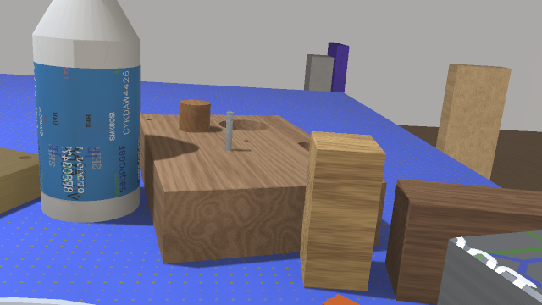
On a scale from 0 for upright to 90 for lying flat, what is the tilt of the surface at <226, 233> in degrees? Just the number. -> 0
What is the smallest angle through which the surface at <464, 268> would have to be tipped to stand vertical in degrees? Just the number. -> 0
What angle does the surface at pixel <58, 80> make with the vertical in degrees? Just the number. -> 0
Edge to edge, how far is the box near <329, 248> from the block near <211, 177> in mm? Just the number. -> 5
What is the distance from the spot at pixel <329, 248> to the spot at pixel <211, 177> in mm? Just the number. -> 83
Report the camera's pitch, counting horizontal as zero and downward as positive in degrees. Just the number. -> 15
